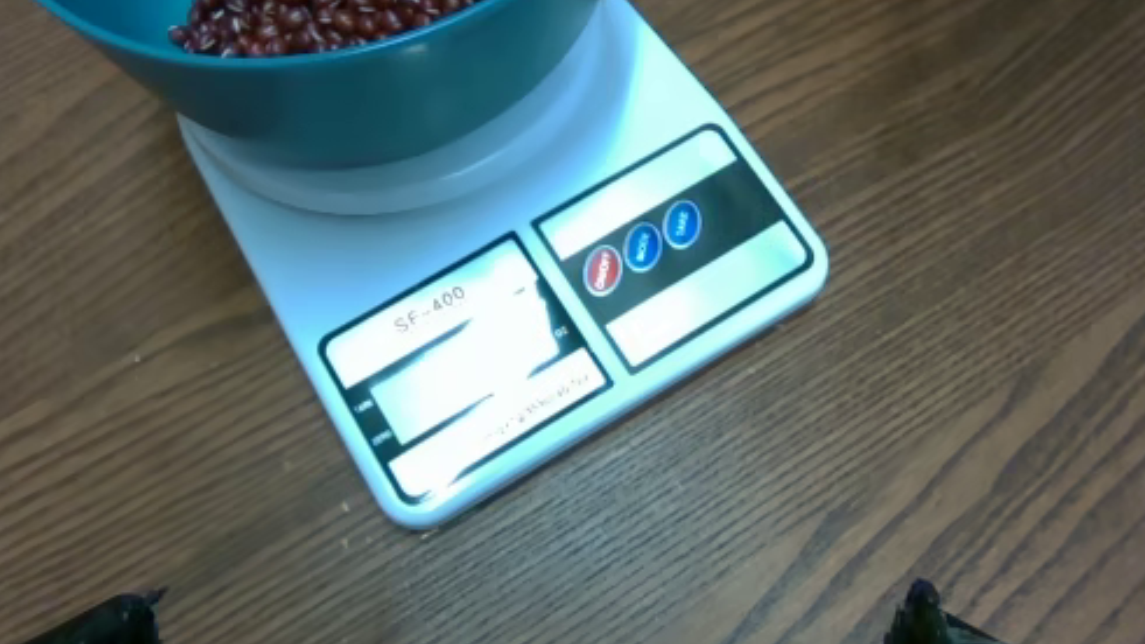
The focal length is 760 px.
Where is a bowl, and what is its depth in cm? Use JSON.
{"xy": [369, 103], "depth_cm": 17.1}
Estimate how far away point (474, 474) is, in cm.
21.0
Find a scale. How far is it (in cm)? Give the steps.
Pixel: (509, 278)
Edge pixels: (287, 335), (709, 97)
Size in pixels = √((709 - 287)² + (335 - 97)²) = 484 px
Physical size ≈ 15.1 cm
Distance = focal length × physical size / size in pixels = 760 × 15.1 / 484 = 23.7 cm
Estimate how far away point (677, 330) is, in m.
0.222
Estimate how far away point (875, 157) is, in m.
0.255
